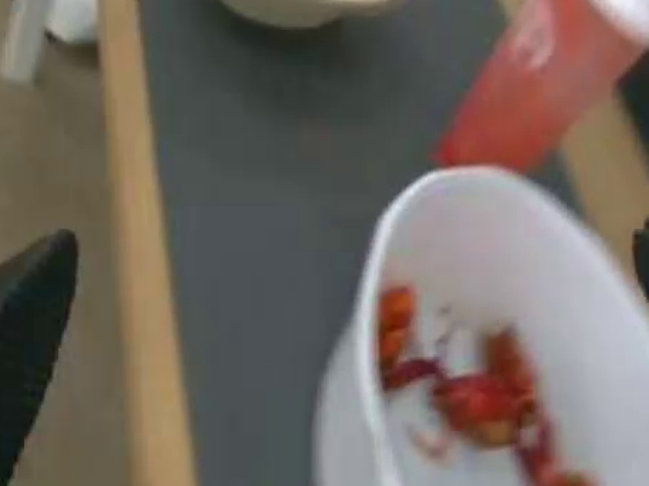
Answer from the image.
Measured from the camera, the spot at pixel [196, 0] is four hundred ninety-one millimetres away.
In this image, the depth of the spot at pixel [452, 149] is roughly five hundred thirty-one millimetres.
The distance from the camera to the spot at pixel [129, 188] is four hundred four millimetres.
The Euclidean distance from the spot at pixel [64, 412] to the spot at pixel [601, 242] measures eight hundred fifty-six millimetres.
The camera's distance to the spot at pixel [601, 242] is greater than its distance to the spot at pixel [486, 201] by two hundred three millimetres.
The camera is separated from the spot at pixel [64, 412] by one thousand one hundred eighteen millimetres.
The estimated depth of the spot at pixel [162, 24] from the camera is four hundred sixty-four millimetres.
